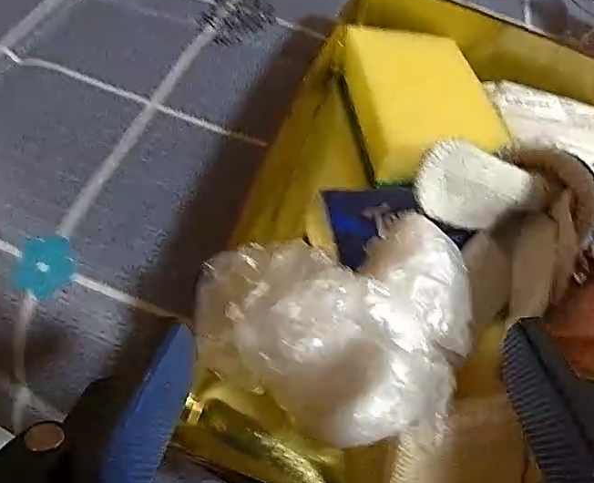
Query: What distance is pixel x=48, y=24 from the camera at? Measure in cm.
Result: I'd estimate 29.8 centimeters.
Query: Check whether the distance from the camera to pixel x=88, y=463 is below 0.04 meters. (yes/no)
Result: no
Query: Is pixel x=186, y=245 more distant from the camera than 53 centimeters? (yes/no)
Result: no
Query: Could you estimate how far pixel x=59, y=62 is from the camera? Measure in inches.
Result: Approximately 11.1 inches.
